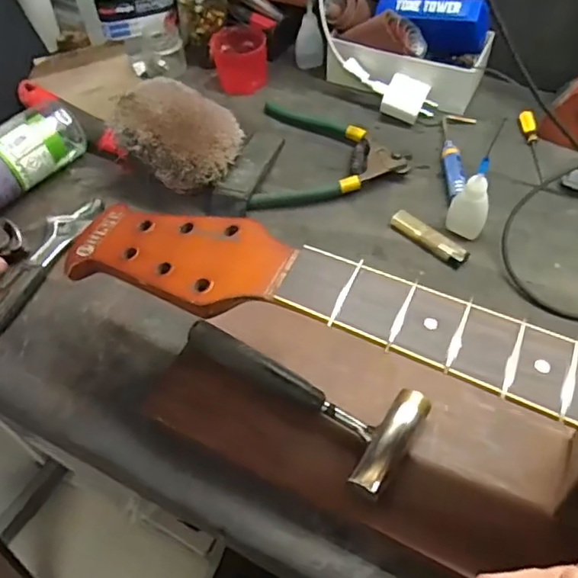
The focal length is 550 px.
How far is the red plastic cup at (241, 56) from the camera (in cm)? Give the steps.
Opposite edges: (238, 25), (238, 95)
Real size across the view ≈ 8.7 cm
Apparent size = 95 − 25 = 70 px
Distance = focal length × real size ÷ apparent size = 550 × 8.7 ÷ 70 = 68.4 cm
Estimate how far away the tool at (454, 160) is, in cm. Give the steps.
Opposite edges: (443, 118), (458, 193)
Real size across the view ≈ 8.1 cm
Apparent size = √((458 − 443)² + (193 − 118)²) = 76 px
Distance = focal length × real size ÷ apparent size = 550 × 8.1 ÷ 76 = 58.6 cm
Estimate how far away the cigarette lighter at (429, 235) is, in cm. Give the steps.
Opposite edges: (392, 216), (465, 261)
Real size across the view ≈ 8.1 cm
Apparent size = √((465 − 392)² + (261 − 216)²) = 86 px
Distance = focal length × real size ÷ apparent size = 550 × 8.1 ÷ 86 = 51.8 cm
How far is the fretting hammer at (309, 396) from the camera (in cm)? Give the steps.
Opposite edges: (197, 323), (405, 452)
Real size across the view ≈ 17.8 cm
Apparent size = √((405 − 197)² + (452 − 323)²) = 245 px
Distance = focal length × real size ÷ apparent size = 550 × 17.8 ÷ 245 = 40.0 cm
